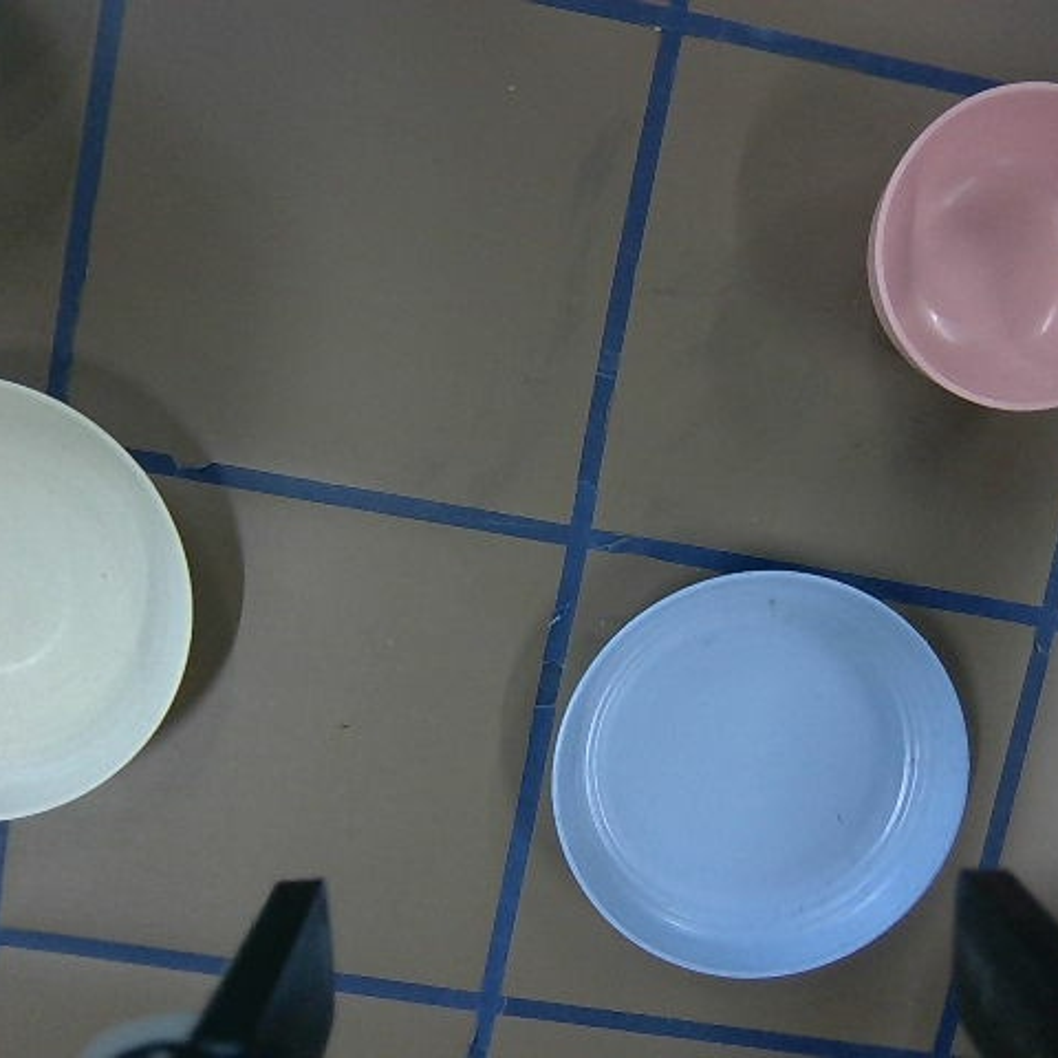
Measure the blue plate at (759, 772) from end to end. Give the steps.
Actual size ≈ 20.2 cm
Edge pixels: (552, 775), (968, 775)
Size in pixels = 968 − 552 = 416 px
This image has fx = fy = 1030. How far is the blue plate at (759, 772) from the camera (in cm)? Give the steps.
Distance from the camera = focal length × actual size ÷ size in pixels = 1030 × 20.2 ÷ 416 = 50.0 cm
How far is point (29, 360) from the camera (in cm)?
46.6
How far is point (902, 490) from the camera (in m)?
0.500
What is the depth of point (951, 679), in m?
0.496
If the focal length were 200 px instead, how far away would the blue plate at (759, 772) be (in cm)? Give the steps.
Distance from the camera = focal length × actual size ÷ size in pixels = 200 × 20.2 ÷ 416 = 9.7 cm
